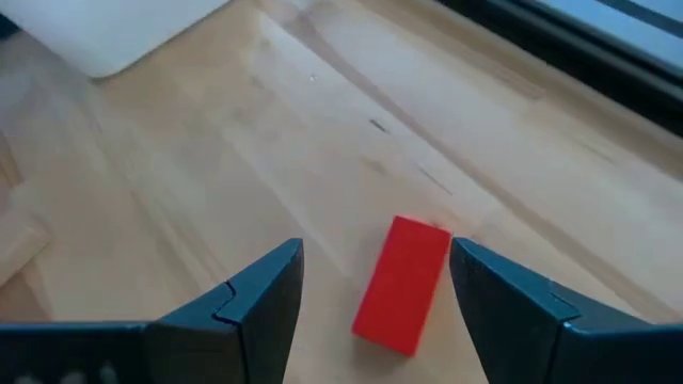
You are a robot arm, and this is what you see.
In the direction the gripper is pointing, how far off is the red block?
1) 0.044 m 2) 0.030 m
1) 0.044 m

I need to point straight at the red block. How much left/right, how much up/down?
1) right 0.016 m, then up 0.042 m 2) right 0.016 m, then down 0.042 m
2) right 0.016 m, then down 0.042 m

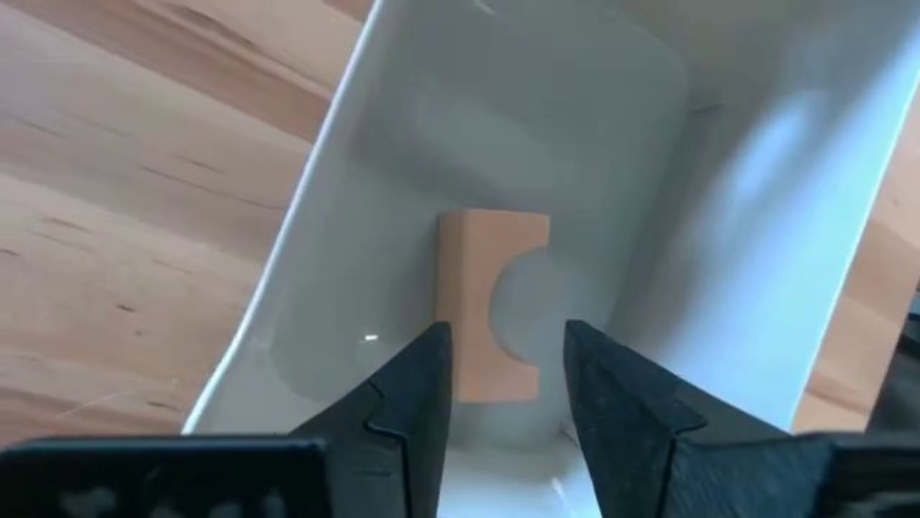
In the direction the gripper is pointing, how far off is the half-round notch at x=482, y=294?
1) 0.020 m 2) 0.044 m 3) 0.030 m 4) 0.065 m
2) 0.044 m

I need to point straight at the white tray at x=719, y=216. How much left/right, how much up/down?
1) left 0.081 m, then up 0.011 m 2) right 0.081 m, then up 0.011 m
2) right 0.081 m, then up 0.011 m

